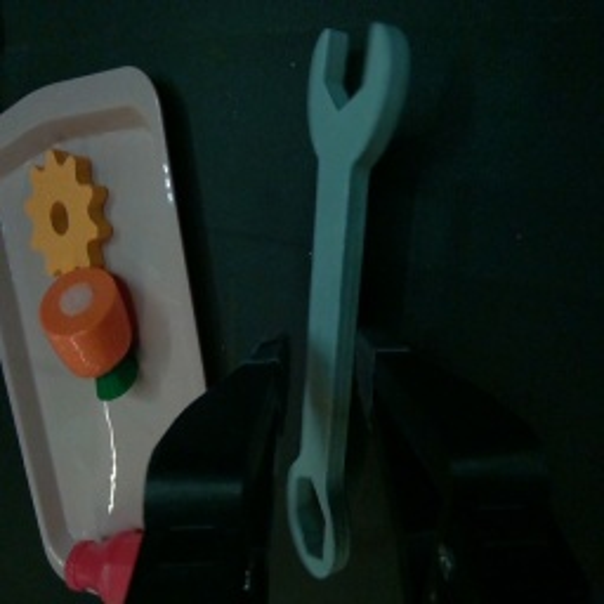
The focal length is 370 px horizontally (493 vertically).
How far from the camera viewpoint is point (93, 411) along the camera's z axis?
20.8cm

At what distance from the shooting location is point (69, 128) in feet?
0.593

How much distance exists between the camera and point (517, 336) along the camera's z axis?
0.396 feet

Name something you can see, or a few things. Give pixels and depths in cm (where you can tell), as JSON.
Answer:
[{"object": "orange gear", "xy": [62, 218], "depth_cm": 19.0}, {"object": "wrench", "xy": [336, 284]}, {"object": "red plate", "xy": [104, 284], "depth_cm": 17.5}]

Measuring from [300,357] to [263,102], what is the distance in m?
0.077

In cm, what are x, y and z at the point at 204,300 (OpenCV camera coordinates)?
(-4.5, 0.0, 16.9)

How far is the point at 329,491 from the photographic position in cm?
13.0

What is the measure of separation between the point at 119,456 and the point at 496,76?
0.725 ft

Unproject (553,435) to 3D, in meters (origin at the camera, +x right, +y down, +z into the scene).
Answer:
(0.082, 0.033, 0.121)

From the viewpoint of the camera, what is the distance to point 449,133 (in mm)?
120

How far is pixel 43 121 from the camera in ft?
0.599

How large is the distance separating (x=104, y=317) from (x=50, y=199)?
6.1 centimetres

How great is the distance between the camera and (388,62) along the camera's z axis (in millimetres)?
98

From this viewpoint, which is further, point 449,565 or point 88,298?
point 88,298

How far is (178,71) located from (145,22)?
2.4 cm

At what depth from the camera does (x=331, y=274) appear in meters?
0.120

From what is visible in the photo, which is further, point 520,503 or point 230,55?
point 230,55
